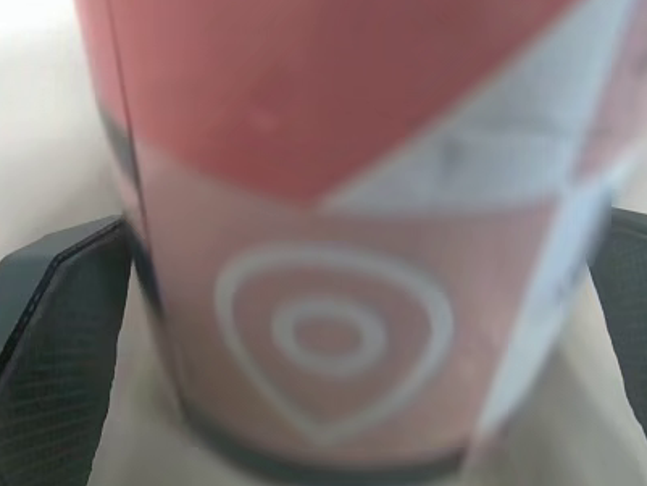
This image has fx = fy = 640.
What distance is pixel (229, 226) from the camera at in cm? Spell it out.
seven centimetres
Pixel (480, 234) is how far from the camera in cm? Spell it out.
six centimetres
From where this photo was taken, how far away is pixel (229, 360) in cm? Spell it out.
eight centimetres
